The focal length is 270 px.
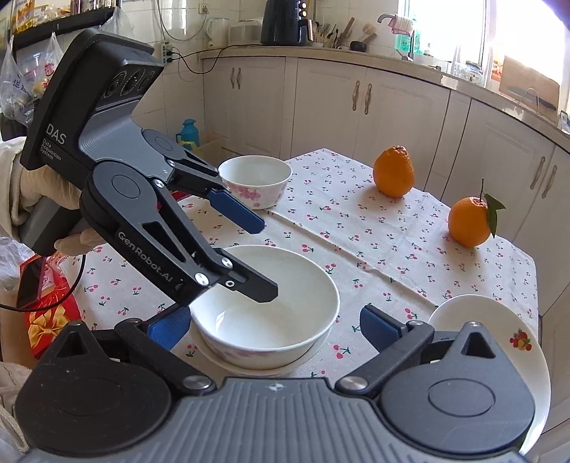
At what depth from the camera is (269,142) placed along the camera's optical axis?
1.504 metres

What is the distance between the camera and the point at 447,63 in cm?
92.5

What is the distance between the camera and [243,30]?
124.9 cm

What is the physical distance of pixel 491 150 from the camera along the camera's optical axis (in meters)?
0.698

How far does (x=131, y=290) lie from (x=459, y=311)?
352 millimetres

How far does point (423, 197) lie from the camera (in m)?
0.471

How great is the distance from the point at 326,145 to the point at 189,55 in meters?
1.152

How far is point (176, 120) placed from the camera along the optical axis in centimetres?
164.4

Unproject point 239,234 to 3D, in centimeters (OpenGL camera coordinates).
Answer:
(-4.8, 1.3, -34.7)

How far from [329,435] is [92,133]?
0.165m

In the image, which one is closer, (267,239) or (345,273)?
(345,273)

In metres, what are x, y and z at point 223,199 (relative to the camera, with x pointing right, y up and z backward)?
(-0.046, 0.039, -0.226)

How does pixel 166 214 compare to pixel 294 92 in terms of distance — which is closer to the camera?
pixel 166 214

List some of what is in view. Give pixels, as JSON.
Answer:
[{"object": "white saucer", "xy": [210, 356]}, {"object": "wide white bowl", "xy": [271, 313]}]

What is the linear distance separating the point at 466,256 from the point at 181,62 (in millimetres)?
1872

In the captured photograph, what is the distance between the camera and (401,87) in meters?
0.839

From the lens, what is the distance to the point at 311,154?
579mm

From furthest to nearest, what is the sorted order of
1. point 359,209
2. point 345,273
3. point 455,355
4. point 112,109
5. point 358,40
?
point 358,40, point 359,209, point 345,273, point 112,109, point 455,355
